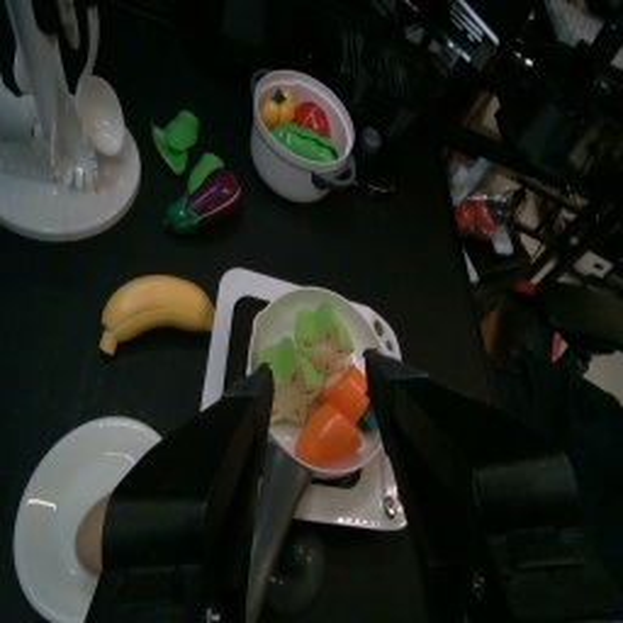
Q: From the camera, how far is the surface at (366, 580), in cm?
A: About 29.4 cm
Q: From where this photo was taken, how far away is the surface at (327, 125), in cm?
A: About 42.2 cm
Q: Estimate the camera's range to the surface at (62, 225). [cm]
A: About 31.8 cm
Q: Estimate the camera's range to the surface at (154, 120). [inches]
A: About 15.9 in
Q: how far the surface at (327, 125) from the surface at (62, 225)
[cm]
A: About 27.0 cm
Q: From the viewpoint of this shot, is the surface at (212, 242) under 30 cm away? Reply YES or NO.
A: NO
